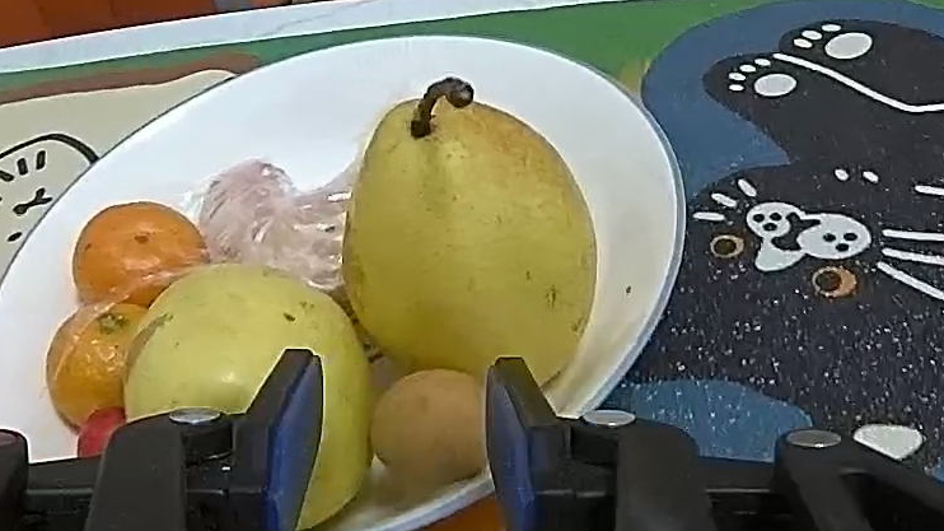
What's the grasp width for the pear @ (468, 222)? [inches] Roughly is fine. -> 2 in
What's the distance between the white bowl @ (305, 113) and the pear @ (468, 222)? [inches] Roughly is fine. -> 6 in
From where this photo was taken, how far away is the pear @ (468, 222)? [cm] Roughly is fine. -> 20 cm
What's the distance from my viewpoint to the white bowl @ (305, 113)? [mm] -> 338 mm
